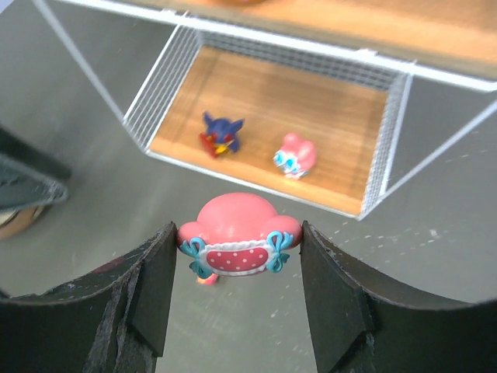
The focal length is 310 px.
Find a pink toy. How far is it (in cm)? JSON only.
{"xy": [238, 236], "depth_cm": 12.9}
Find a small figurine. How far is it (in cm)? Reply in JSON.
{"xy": [296, 157], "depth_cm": 33.9}
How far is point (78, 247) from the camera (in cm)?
38.5
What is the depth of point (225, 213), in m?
0.136
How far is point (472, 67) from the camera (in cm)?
15.5
